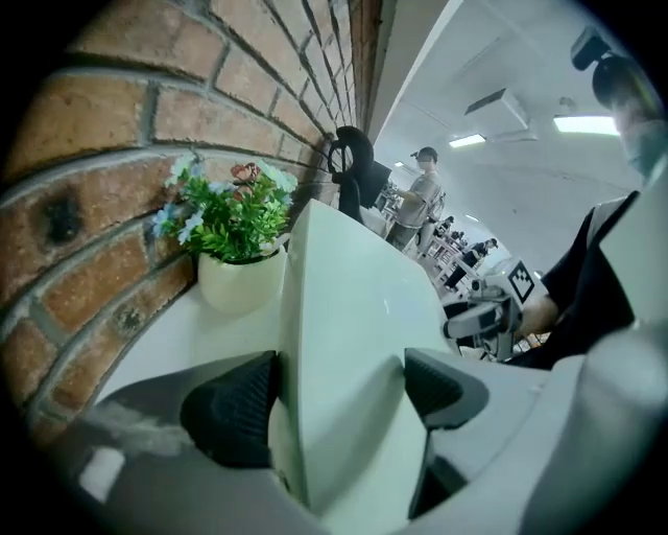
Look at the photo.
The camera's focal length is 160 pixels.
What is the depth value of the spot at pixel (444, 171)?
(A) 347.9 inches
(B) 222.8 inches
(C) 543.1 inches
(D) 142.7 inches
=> D
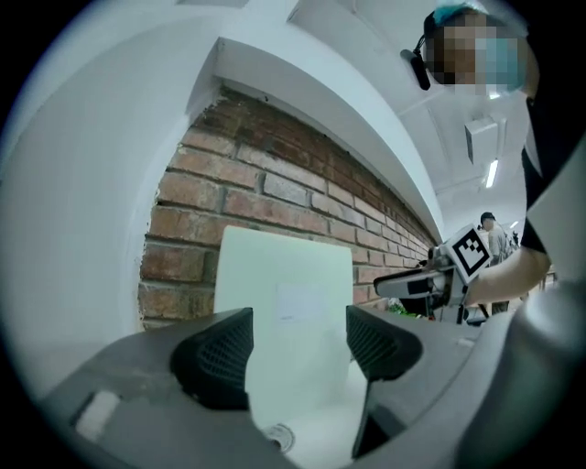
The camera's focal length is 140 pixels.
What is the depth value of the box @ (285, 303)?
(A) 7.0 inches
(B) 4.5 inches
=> A
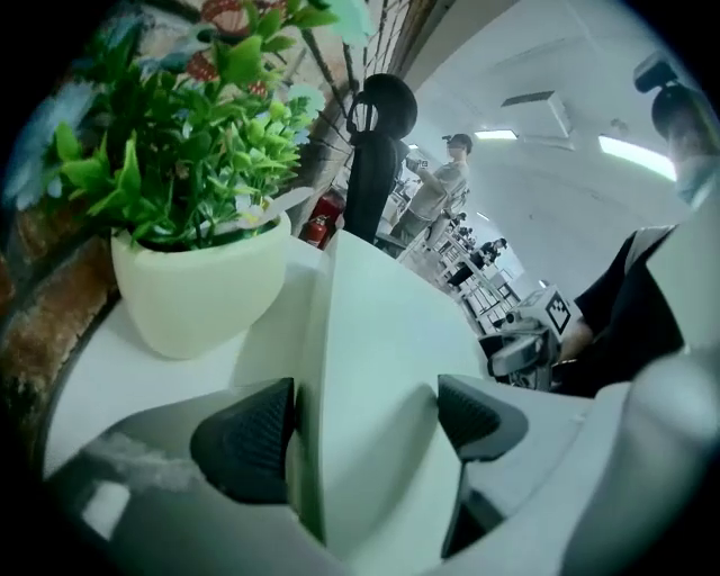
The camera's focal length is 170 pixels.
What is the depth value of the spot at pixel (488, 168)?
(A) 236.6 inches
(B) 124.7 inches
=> B
